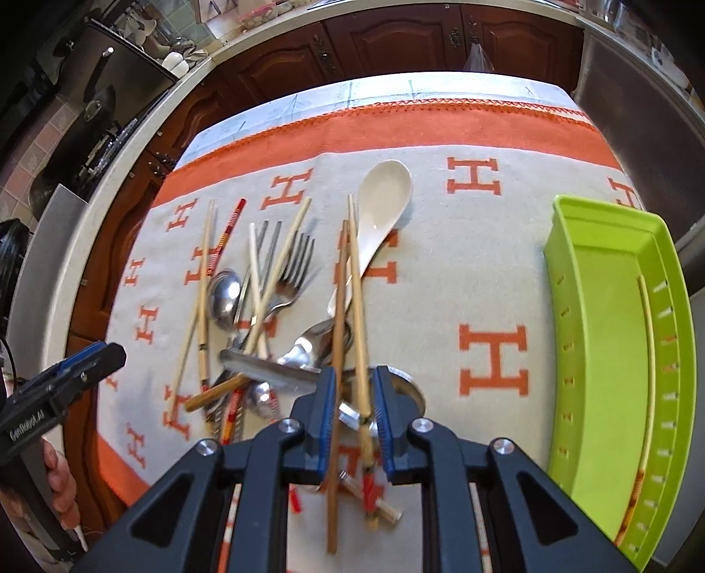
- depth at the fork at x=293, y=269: 20.3 cm
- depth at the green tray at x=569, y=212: 12.5 cm
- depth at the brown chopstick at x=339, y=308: 17.6 cm
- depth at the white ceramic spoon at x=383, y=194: 19.0 cm
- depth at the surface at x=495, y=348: 15.0 cm
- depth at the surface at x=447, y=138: 21.3 cm
